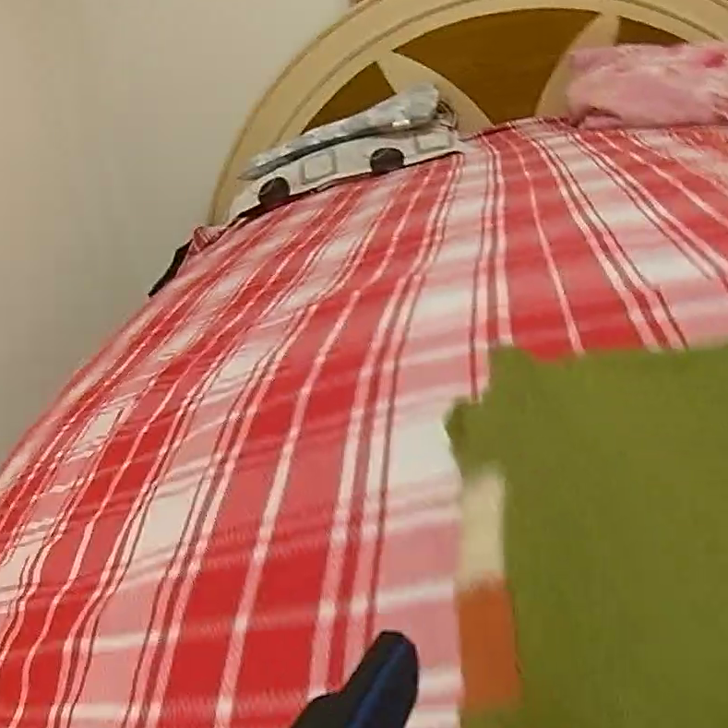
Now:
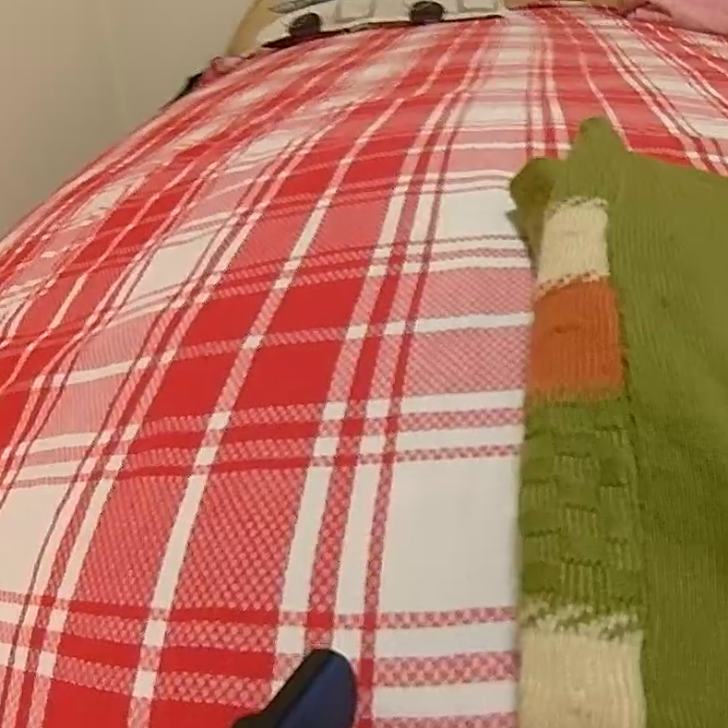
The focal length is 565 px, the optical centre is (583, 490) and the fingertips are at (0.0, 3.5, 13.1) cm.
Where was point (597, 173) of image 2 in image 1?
[509, 417]
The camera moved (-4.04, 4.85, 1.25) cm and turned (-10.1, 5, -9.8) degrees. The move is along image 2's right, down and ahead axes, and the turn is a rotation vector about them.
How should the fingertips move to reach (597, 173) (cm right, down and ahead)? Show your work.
Same point in image 1: (509, 417)
Lens distortion: too large to triangulate
Depth by eye ≈ 17.4 cm
Right of the camera ≈ 0.5 cm
Down from the camera ≈ -11.0 cm
Offset = (right, down, depth) - fingertips = (0.5, -11.0, 17.4) - (0.0, 3.5, 13.1) = (0.5, -14.5, 4.3) cm
Is that point where the fingertips would close? no
